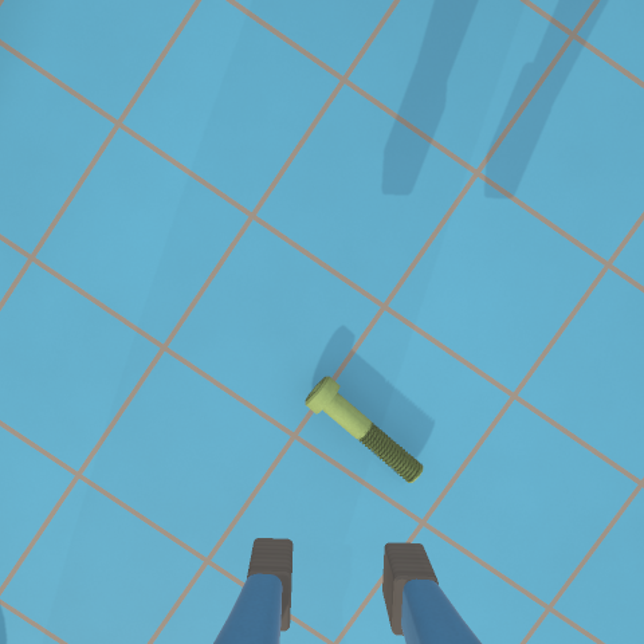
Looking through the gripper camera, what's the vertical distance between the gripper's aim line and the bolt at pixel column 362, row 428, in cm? Up 1.9 cm.
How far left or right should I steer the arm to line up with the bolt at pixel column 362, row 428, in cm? Right 1.1 cm.
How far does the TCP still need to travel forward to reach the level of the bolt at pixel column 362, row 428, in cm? 5.1 cm.
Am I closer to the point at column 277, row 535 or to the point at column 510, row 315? The point at column 277, row 535.
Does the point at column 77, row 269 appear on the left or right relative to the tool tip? Left.
